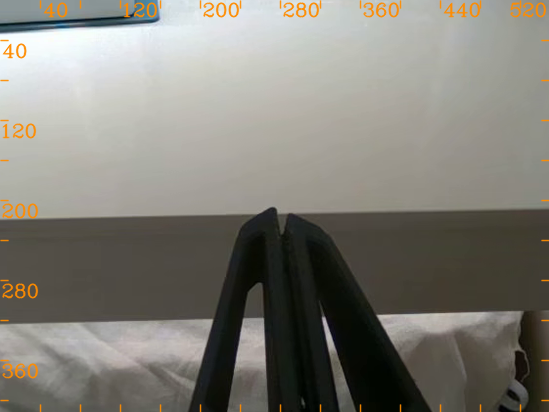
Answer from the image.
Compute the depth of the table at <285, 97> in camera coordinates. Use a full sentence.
The distance from the camera to the table at <285, 97> is 50.7 centimeters.
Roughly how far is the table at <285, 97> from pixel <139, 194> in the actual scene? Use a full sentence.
A string stretched from the table at <285, 97> to pixel <139, 194> would measure 16.0 centimeters.
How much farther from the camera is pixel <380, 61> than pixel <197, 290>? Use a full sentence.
From the camera, pixel <380, 61> is more distant than pixel <197, 290> by 14.2 centimeters.
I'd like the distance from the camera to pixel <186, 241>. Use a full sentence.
In this image, the depth of pixel <186, 241> is roughly 39.5 centimeters.
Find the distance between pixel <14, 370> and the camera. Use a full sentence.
From where the picture was taken, pixel <14, 370> is about 68.2 centimeters away.
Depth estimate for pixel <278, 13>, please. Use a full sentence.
From the lens, pixel <278, 13> is about 64.4 centimeters away.
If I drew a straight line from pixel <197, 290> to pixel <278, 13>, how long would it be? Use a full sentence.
Between pixel <197, 290> and pixel <278, 13>, the distance is 33.1 centimeters.
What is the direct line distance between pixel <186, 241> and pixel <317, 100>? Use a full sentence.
A straight line from pixel <186, 241> to pixel <317, 100> would be 17.3 centimeters long.
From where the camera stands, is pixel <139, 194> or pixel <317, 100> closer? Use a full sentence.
In the depth comparison of pixel <139, 194> and pixel <317, 100>, the closer one is pixel <139, 194>.
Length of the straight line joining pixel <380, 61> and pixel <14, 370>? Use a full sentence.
From pixel <380, 61> to pixel <14, 370> it is 49.8 centimeters.
